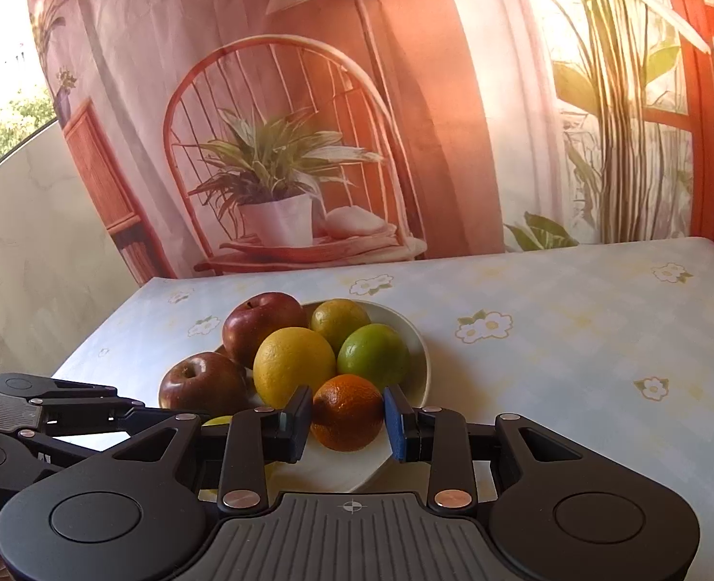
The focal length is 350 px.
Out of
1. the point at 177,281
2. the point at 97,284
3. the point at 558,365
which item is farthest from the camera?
the point at 97,284

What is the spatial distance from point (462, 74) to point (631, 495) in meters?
0.43

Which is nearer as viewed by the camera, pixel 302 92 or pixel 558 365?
pixel 558 365

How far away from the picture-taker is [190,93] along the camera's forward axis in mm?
459

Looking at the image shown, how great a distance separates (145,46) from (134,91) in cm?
9.1

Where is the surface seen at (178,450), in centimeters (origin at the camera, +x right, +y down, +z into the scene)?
(-4.0, 3.5, 6.8)

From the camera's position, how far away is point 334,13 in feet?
1.12

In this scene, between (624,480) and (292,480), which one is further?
(292,480)

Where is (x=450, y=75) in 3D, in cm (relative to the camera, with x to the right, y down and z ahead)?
(11.0, -25.2, 35.9)

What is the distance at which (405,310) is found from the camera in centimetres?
32.2

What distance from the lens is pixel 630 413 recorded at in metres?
0.16

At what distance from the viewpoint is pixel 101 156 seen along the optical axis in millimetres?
592

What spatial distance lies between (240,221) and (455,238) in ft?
1.17

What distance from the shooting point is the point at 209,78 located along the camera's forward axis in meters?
0.44

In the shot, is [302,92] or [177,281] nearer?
[302,92]

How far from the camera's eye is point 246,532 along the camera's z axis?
0.05m

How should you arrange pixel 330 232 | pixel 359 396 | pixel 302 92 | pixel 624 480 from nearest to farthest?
pixel 624 480 < pixel 359 396 < pixel 302 92 < pixel 330 232

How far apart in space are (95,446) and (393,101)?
20.00 inches

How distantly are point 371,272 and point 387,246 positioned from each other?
0.435 feet

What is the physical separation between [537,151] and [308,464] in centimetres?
41.5

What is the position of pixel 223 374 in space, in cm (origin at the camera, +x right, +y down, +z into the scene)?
(-9.0, 5.6, 22.7)

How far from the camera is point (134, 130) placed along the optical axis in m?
0.53

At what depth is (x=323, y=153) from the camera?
1.525 ft
